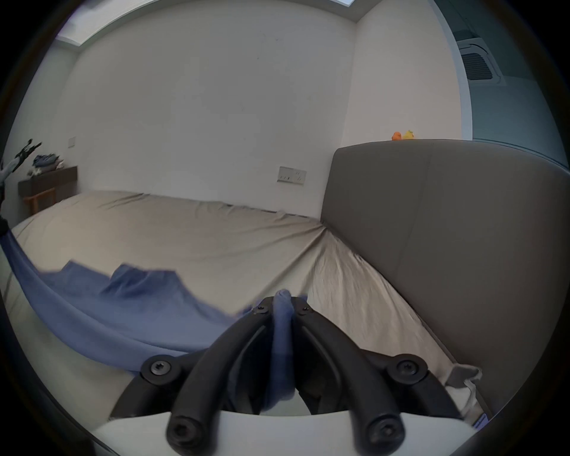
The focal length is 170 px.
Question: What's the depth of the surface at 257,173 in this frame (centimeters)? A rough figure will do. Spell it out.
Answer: one hundred one centimetres

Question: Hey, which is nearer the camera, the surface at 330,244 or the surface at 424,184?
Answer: the surface at 424,184

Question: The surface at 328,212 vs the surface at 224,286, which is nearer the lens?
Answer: the surface at 224,286

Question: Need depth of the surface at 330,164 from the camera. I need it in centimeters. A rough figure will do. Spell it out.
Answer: one hundred five centimetres

